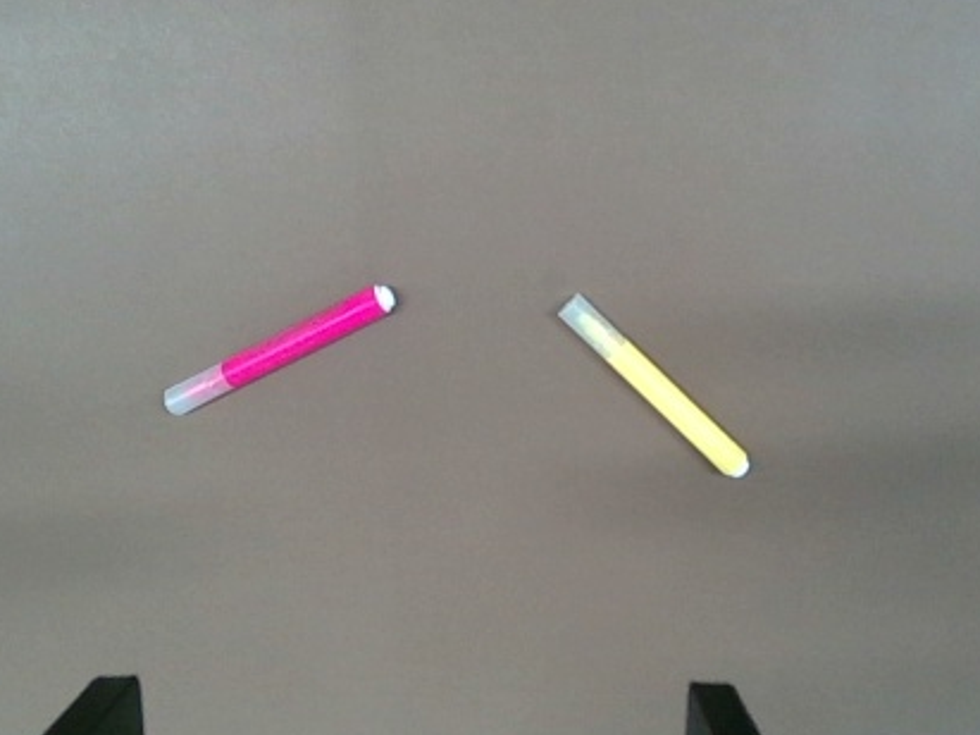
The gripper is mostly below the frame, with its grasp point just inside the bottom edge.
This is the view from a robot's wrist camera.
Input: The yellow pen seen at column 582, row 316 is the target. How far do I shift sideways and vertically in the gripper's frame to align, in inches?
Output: Shift 2.6 in to the right and 2.0 in up.
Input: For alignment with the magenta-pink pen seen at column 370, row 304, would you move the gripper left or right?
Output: Looks like left.
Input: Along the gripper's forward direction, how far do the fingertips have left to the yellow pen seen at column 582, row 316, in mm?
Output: 327 mm in the pointing direction.
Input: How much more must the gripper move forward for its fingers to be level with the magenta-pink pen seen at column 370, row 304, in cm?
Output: Around 32.6 cm forward.
